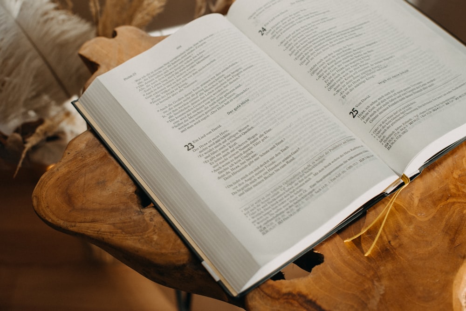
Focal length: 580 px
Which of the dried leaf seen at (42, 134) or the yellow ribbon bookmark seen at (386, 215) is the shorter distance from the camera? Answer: the yellow ribbon bookmark
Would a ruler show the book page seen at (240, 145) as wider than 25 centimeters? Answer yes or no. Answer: no
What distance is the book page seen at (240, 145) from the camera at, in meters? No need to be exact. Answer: 0.38 meters
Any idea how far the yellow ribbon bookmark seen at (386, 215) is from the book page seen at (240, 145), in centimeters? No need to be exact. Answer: 11 centimeters
